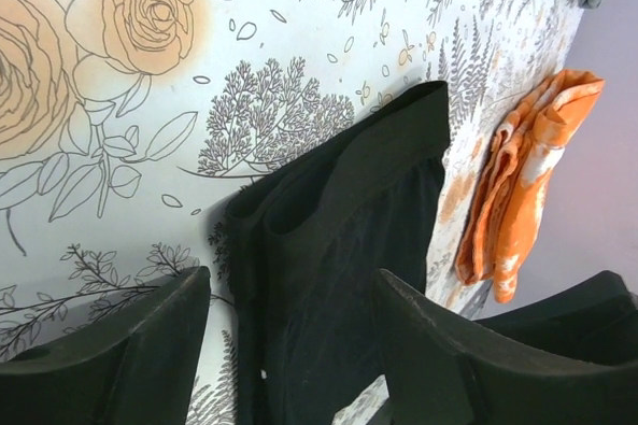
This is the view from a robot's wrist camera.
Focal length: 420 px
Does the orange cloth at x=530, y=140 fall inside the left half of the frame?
no
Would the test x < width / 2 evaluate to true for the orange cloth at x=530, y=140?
no
